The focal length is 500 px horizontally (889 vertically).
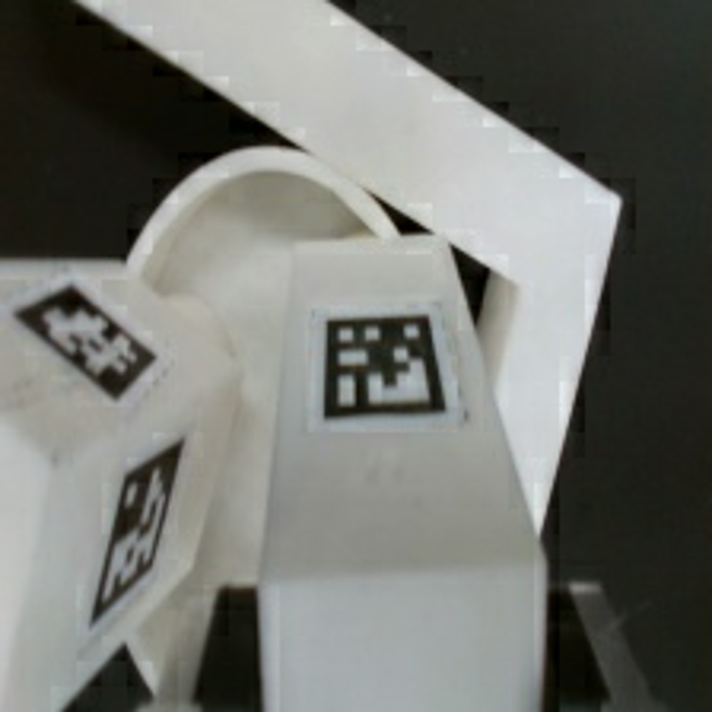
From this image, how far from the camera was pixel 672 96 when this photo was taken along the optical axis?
0.150 metres

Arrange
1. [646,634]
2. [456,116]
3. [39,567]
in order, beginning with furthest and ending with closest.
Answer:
[646,634]
[456,116]
[39,567]

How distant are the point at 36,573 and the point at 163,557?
0.150ft

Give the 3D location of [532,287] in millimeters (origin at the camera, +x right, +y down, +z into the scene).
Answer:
(44, -9, 129)

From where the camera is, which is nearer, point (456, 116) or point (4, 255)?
point (456, 116)

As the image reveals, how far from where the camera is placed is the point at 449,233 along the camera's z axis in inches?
5.02

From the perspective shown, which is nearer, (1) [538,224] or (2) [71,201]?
(1) [538,224]

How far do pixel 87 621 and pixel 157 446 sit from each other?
0.023 meters

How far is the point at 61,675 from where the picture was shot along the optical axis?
9.5 cm

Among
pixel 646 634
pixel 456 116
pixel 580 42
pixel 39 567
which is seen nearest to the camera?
pixel 39 567

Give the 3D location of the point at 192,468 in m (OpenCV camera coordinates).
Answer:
(-0.042, 0.017, 0.125)

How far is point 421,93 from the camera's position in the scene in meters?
0.123

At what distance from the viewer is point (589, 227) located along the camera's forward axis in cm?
12.7

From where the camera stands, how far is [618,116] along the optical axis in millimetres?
151

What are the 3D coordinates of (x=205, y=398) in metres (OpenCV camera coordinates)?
(-0.037, 0.007, 0.120)

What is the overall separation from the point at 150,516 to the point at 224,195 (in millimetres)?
57

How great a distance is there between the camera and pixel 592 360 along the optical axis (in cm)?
16.0

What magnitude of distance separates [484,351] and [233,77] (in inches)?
3.16

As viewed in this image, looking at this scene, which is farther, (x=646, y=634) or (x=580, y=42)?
(x=646, y=634)

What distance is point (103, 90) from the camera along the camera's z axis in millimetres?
150

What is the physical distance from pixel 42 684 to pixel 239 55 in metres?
0.085

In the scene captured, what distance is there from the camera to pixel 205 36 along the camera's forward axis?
122 mm

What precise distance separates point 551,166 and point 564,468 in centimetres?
6.4
